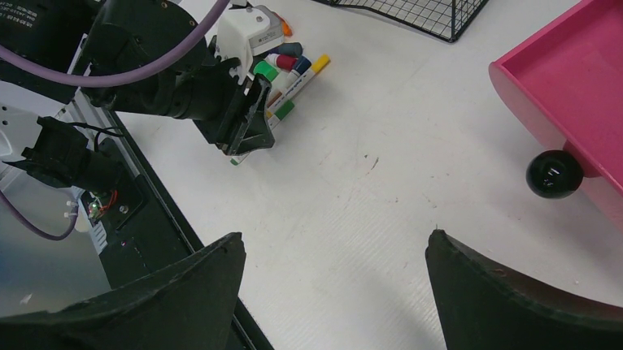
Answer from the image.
With x increasing rightward, is the step dx from the image centre to the black knob positive?
[A] no [B] yes
[B]
Suppose someone pokes the black knob so it slides right in the picture; does it go away from the centre or toward the centre of the frame?
[A] away from the centre [B] toward the centre
[A]
